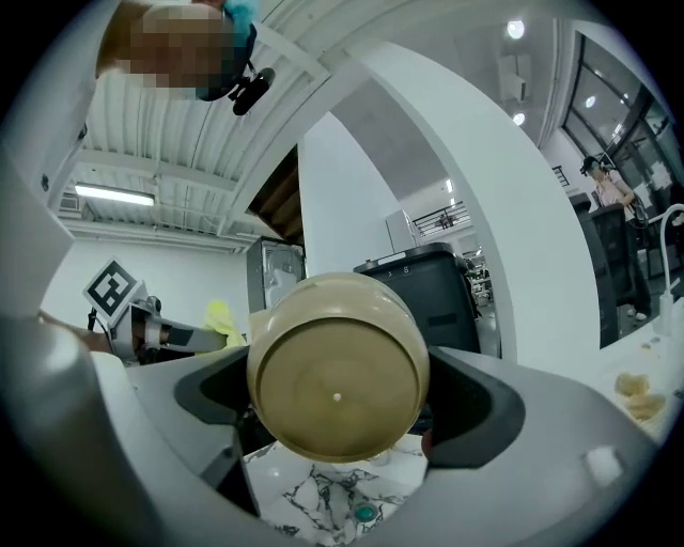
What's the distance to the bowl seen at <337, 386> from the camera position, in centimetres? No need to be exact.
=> That's 8 centimetres.
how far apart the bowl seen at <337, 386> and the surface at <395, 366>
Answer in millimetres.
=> It comes to 34 millimetres.
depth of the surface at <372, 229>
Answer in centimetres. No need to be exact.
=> Approximately 166 centimetres.
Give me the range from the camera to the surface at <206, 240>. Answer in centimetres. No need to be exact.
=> That's 245 centimetres.
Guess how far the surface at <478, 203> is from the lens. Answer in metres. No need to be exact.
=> I'd estimate 0.28 metres.
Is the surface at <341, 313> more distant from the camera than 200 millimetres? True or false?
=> False
